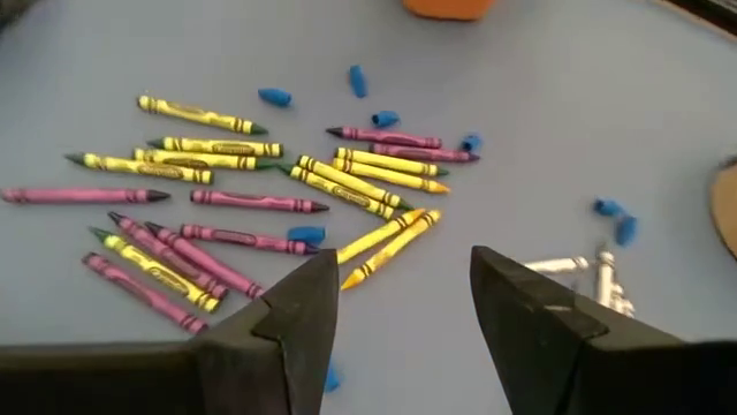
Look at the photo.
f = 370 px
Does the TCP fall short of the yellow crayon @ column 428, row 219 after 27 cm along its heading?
No.
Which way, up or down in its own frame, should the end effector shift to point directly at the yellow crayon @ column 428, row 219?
Down.
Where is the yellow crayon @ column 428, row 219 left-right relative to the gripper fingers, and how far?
3.2 cm right.
